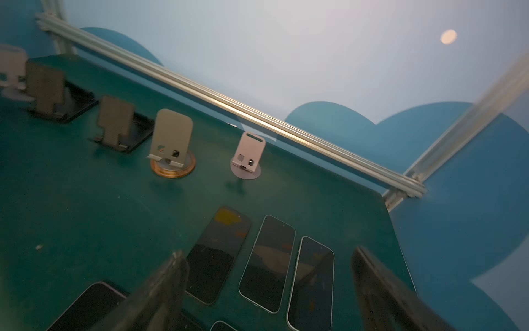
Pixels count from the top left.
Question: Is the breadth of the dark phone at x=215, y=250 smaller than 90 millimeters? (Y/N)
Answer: Y

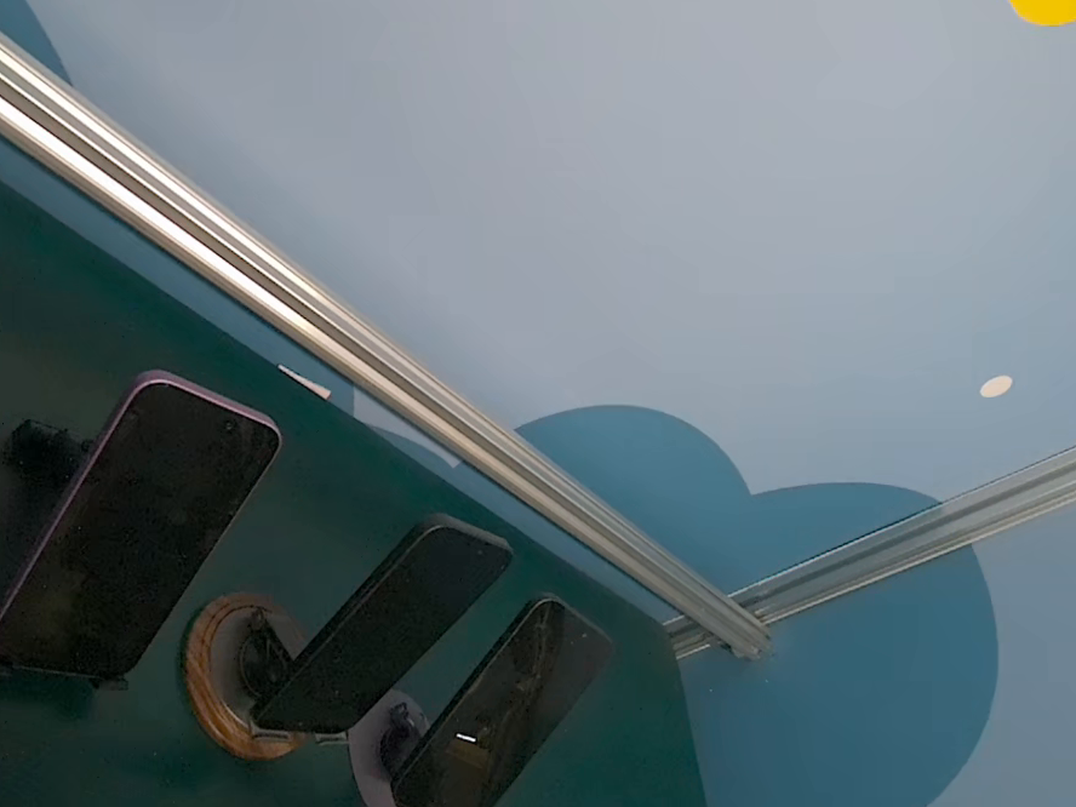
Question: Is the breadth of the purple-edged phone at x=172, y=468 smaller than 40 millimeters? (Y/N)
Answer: N

